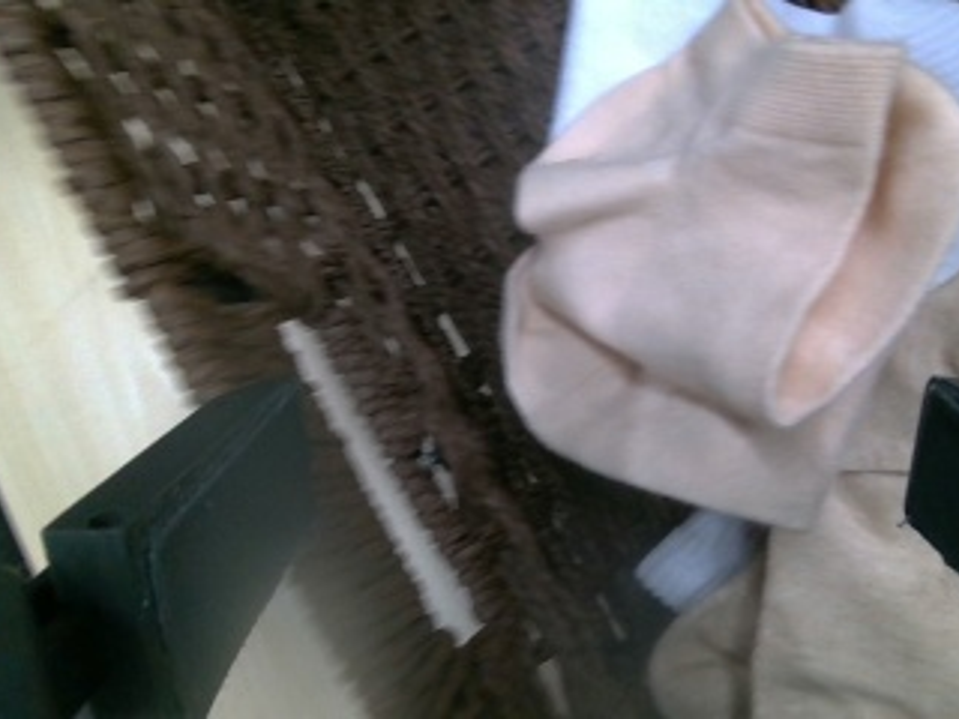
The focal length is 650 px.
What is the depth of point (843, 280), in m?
0.135
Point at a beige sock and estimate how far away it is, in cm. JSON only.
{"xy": [741, 202], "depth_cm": 14.8}
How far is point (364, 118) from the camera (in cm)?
21.3
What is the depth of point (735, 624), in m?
0.168
